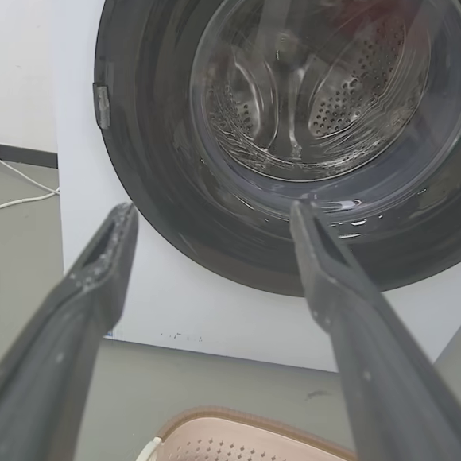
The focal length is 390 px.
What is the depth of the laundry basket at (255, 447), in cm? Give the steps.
Actual span ≈ 21.9 cm
Edges: (145, 447), (342, 447)
Span in pixels = 342 - 145 = 197 px
Depth = focal length * actual span / span in pixels = 390 * 21.9 / 197 = 43.4 cm
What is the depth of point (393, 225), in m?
0.475
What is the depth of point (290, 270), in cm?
50.3
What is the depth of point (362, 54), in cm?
44.5
